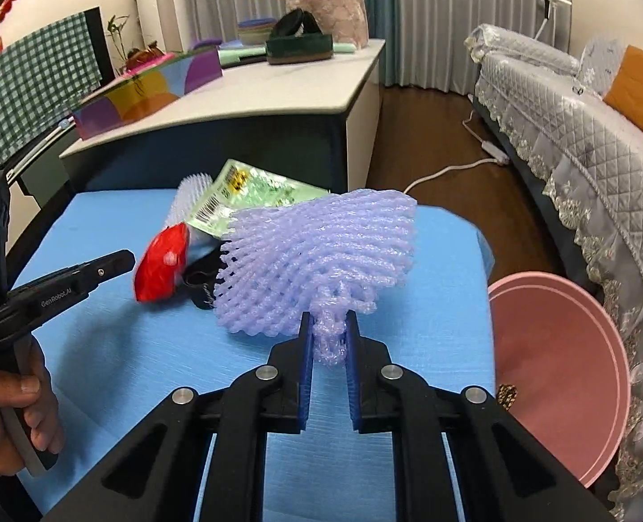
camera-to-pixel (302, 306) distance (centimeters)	14.4
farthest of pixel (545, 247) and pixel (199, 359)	pixel (545, 247)
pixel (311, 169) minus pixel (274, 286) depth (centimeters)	12.4
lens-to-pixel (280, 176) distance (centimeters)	28.5
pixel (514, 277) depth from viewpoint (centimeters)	24.1
